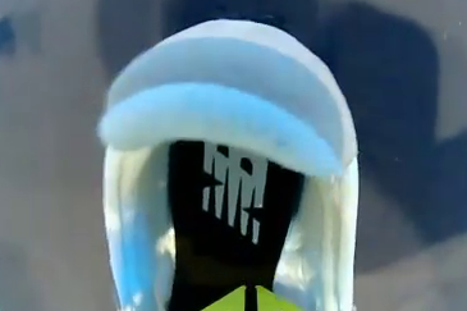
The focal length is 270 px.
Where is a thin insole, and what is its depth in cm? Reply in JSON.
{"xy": [210, 242], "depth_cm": 13.0}
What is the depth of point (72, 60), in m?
0.135
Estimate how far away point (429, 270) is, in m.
0.195
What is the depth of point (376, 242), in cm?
18.3
